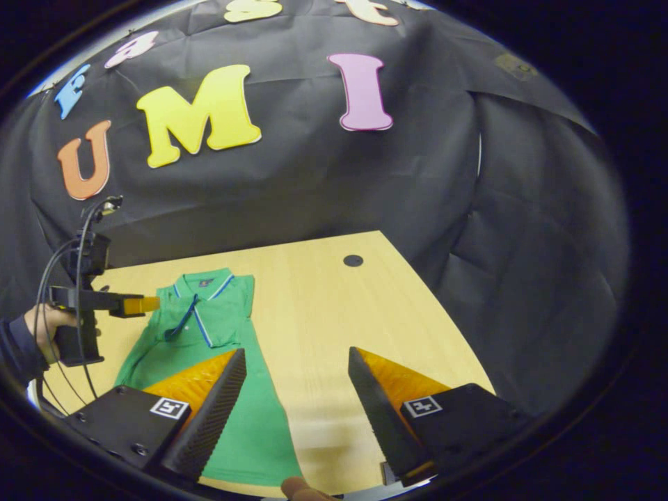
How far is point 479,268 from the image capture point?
28.19 inches

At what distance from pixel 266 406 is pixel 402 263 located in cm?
48.9

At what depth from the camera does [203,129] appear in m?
0.445

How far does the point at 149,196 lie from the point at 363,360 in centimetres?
71.8

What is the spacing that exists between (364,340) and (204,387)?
334mm

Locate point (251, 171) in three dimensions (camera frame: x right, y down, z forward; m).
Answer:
(-0.215, -0.247, 0.544)

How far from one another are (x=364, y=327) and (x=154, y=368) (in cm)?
43.1

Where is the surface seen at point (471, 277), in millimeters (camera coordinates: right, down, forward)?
(549, 114, 756)

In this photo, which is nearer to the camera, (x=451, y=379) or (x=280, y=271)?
(x=451, y=379)

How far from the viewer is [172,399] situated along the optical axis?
0.054 metres

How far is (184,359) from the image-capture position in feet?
1.002

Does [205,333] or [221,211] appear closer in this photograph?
[205,333]

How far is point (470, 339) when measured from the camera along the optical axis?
0.734 meters

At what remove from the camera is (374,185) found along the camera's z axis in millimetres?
652

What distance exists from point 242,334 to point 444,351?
0.379m

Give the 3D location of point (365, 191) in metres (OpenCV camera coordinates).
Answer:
(0.101, -0.204, 0.659)

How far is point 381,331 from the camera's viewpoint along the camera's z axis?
387mm

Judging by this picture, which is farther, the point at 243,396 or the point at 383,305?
the point at 383,305

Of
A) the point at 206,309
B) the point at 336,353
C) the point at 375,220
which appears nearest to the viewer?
the point at 336,353

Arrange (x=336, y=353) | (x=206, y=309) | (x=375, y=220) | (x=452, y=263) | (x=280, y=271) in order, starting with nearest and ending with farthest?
1. (x=336, y=353)
2. (x=206, y=309)
3. (x=280, y=271)
4. (x=375, y=220)
5. (x=452, y=263)

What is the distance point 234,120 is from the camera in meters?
0.455

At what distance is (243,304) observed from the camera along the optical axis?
454 millimetres

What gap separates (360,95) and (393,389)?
0.682m
